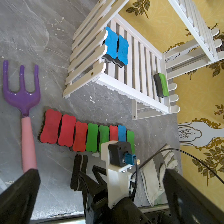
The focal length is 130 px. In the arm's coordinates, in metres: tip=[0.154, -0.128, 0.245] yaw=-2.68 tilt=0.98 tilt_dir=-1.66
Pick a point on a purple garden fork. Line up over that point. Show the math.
Purple garden fork: pixel (20, 93)
Going straight down, the gripper lands at: (30, 158)
Gap right in the image ≈ -0.034 m
Gap up in the image ≈ 0.124 m
Image right, in the arm's axes = (cos(yaw), sin(yaw)) = (cos(-2.68), sin(-2.68)) = (-0.895, -0.445)
Image up, in the arm's axes = (-sin(yaw), cos(yaw)) = (0.445, -0.895)
Move = gap right × image right + gap up × image up = -0.034 × (-0.895, -0.445) + 0.124 × (0.445, -0.895) = (0.086, -0.096) m
Goal = tip + move = (0.154, -0.128) + (0.086, -0.096) = (0.240, -0.224) m
Length of the move = √(0.086² + (-0.096)²) = 0.129 m
Lined up before the move (within 0.02 m)? 0.129 ≥ 0.02, so no
